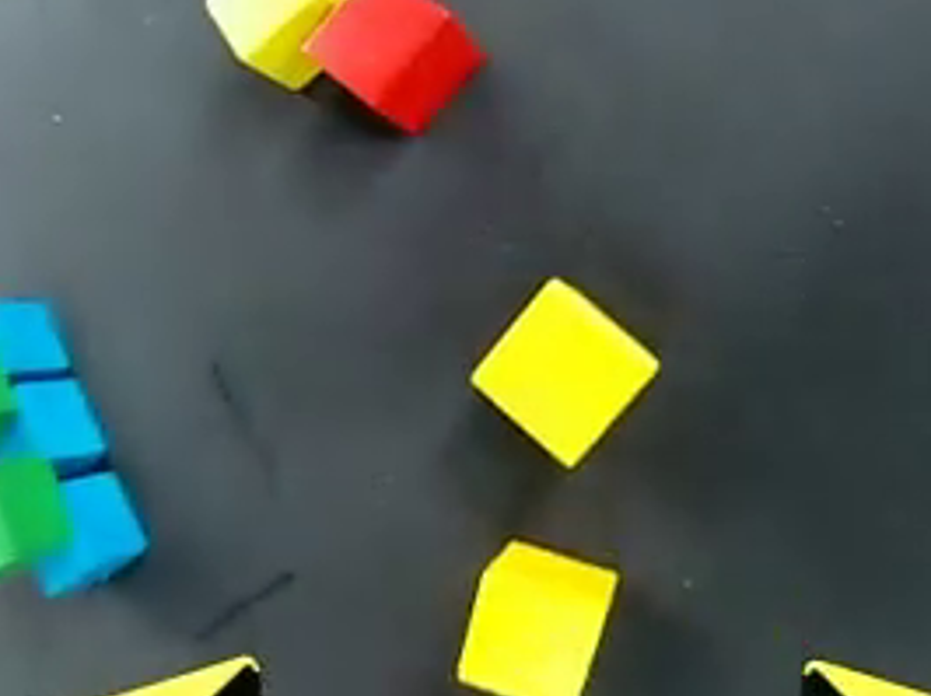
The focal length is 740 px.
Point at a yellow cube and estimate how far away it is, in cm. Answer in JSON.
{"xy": [537, 627], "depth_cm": 16.6}
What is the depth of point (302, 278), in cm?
20.6
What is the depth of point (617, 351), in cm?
15.6
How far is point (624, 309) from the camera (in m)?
0.185
